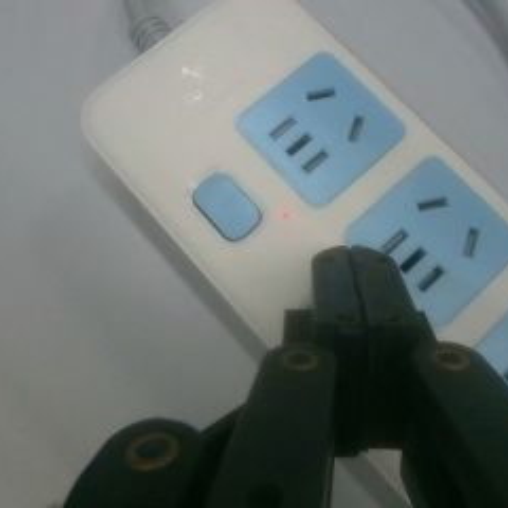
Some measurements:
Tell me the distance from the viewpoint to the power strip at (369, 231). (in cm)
11.6 cm
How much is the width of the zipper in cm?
zipper not visible
